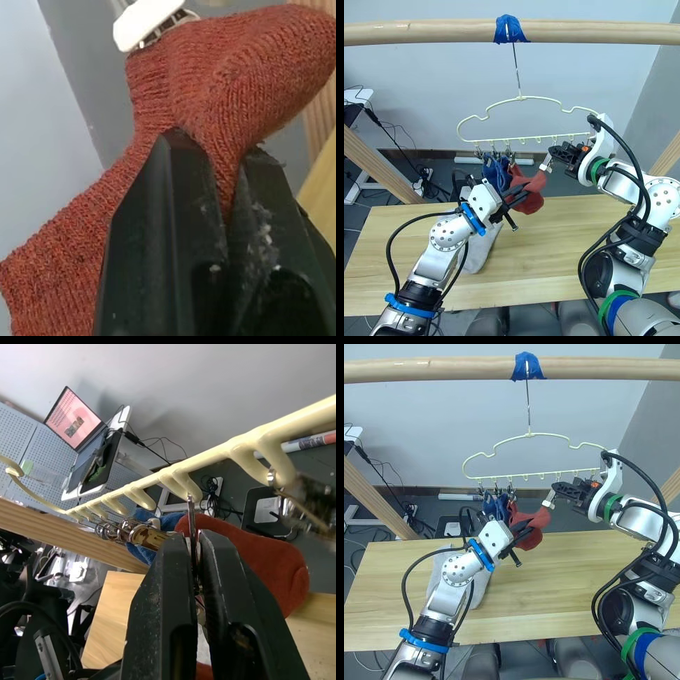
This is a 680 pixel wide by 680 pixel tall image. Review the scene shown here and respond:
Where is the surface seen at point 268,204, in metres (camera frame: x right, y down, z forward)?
(0.015, 0.005, 0.073)

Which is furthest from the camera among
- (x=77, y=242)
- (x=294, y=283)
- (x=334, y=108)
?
(x=334, y=108)

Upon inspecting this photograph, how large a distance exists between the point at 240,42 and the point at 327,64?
1.8cm

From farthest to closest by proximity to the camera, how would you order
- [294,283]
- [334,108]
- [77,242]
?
[334,108] > [77,242] > [294,283]

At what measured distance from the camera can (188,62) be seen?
0.104 meters

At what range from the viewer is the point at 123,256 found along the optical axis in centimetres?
6.9

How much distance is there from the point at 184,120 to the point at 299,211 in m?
0.029

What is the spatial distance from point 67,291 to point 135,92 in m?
0.050

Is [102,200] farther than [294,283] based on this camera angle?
Yes

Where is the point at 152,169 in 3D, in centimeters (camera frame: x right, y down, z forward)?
(-0.3, 0.0, 7.9)

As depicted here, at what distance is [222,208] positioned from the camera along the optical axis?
7.8cm

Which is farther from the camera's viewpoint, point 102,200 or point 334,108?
point 334,108

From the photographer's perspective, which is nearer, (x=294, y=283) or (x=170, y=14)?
(x=294, y=283)

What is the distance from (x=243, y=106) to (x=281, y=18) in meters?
0.025

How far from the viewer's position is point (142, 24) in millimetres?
126

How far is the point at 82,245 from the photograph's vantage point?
0.105 metres

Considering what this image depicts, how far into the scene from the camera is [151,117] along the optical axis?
109 mm

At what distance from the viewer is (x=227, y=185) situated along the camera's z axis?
0.264 ft

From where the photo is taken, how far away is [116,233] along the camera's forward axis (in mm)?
73

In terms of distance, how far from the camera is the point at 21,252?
10.6cm

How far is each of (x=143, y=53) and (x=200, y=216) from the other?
71 millimetres

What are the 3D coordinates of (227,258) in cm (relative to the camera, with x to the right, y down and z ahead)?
(0.8, 1.2, 6.6)
